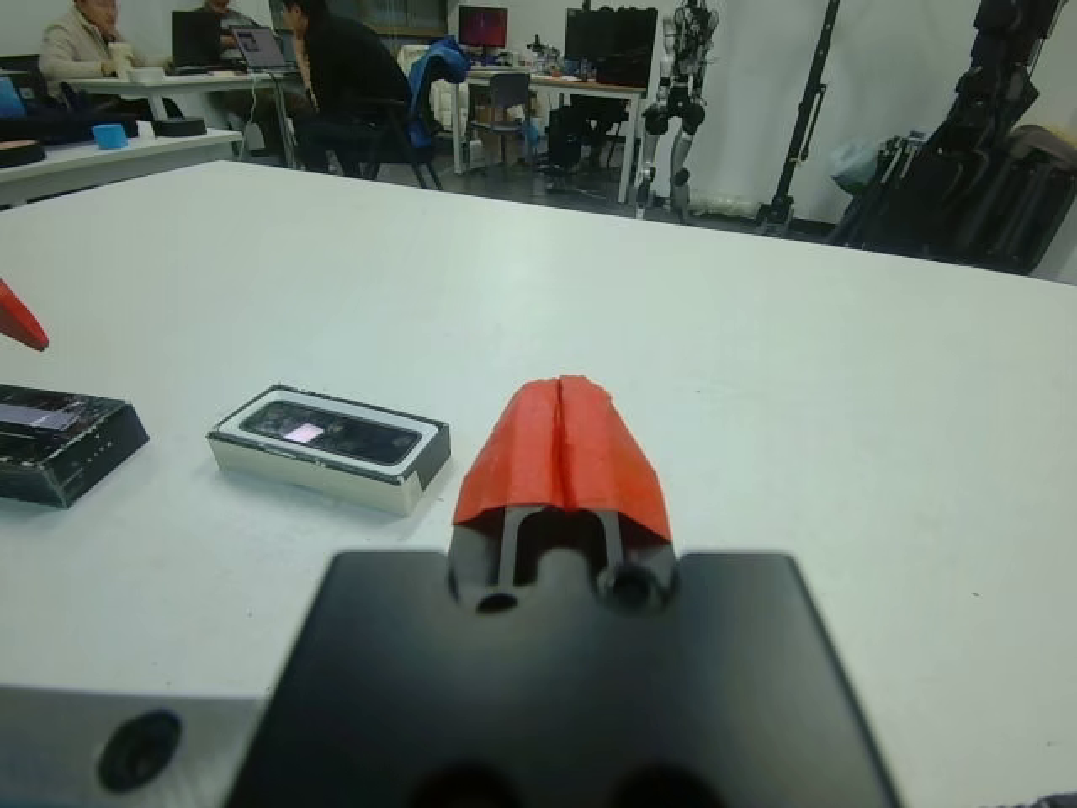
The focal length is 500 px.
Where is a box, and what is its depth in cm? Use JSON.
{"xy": [332, 445], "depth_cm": 24.1}
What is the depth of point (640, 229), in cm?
63.3
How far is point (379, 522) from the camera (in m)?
0.230
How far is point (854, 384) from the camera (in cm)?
35.2
